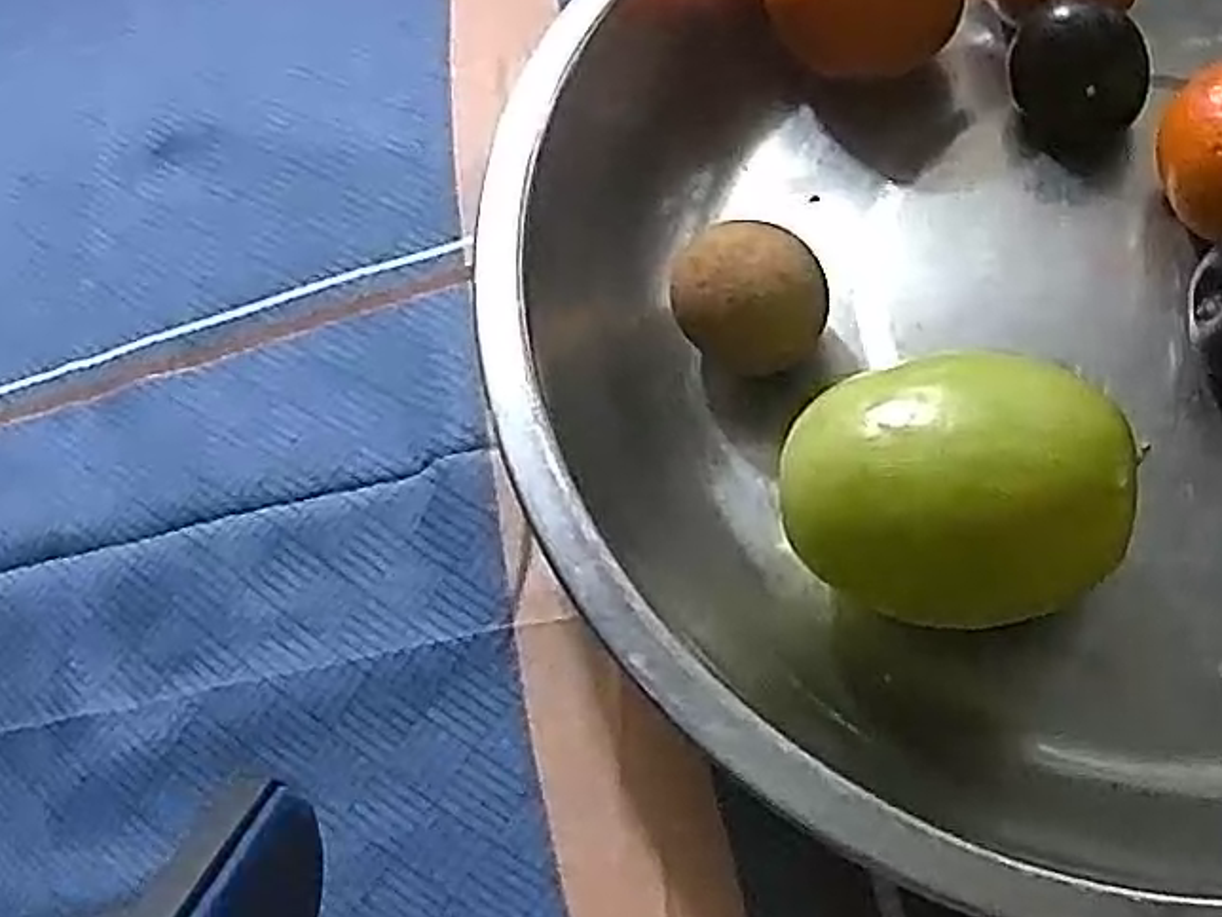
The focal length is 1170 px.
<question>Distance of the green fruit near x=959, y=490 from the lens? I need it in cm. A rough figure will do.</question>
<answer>Approximately 15 centimeters.</answer>
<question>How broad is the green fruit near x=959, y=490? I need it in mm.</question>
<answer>Approximately 49 millimeters.</answer>
